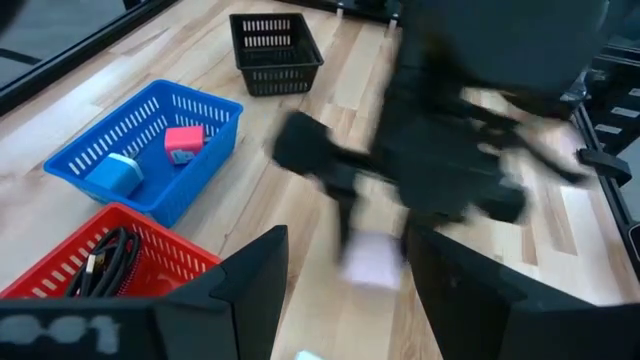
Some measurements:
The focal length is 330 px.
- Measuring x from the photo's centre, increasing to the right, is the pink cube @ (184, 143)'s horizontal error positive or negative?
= negative
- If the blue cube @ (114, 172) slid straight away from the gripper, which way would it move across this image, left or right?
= left
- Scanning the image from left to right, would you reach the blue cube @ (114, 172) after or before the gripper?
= before
